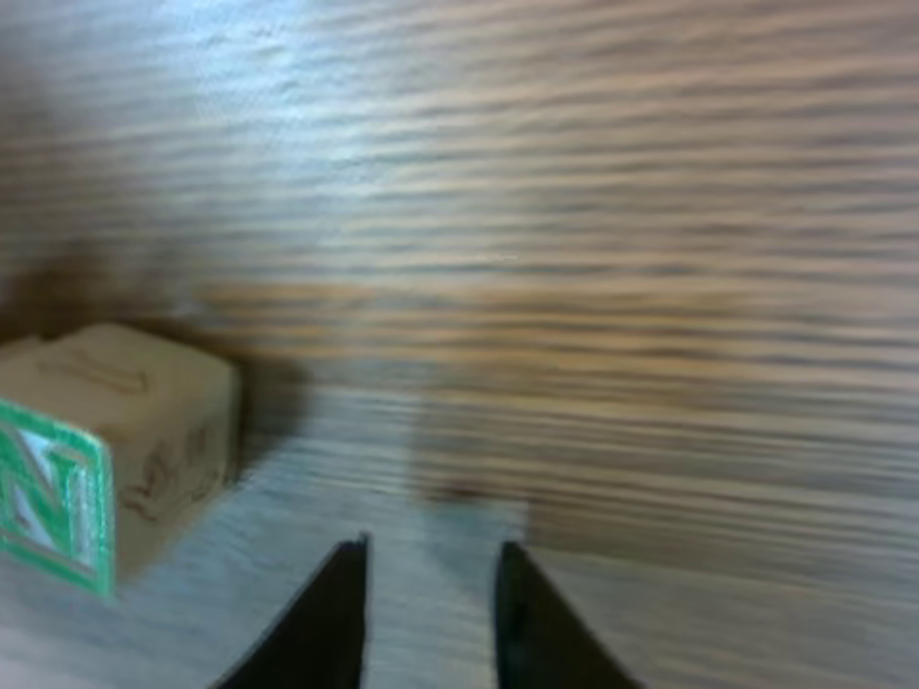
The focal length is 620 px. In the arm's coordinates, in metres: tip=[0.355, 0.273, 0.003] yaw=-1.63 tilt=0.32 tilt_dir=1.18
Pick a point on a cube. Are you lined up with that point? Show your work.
Cube: pixel (94, 422)
Going straight down, the gripper lands at: (449, 530)
Gap right in the image ≈ -0.041 m
Gap up in the image ≈ 0.027 m
Image right, in the arm's axes = (cos(yaw), sin(yaw)) = (cos(-1.63), sin(-1.63)) = (-0.059, -0.998)
Image up, in the arm's axes = (-sin(yaw), cos(yaw)) = (0.998, -0.059)
Move = gap right · image right + gap up · image up = -0.041 · (-0.059, -0.998) + 0.027 · (0.998, -0.059) = (0.029, 0.039) m
New position = tip + move = (0.355, 0.273) + (0.029, 0.039) = (0.384, 0.312) m
Length of the move = √(0.029² + 0.039²) = 0.049 m
Lined up (within 0.02 m)? 0.049 ≥ 0.02, so no
